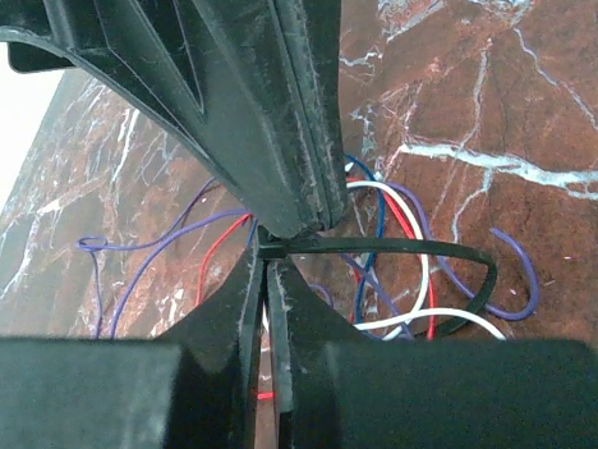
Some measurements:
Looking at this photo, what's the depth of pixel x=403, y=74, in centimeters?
22.7
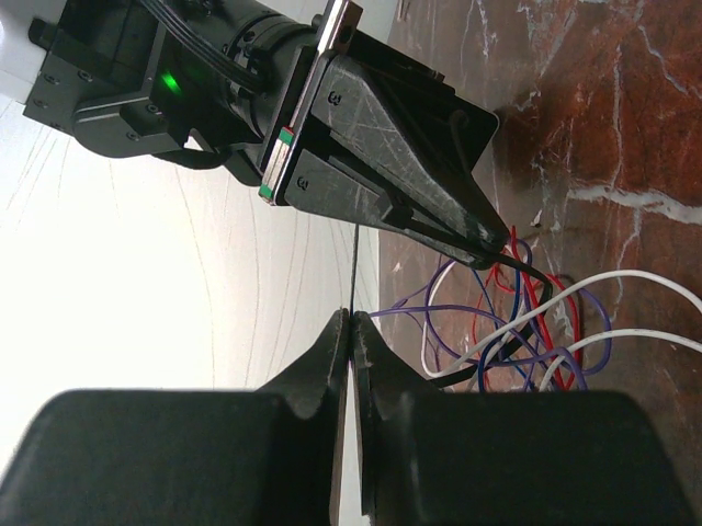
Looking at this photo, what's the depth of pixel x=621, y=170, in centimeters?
15.0
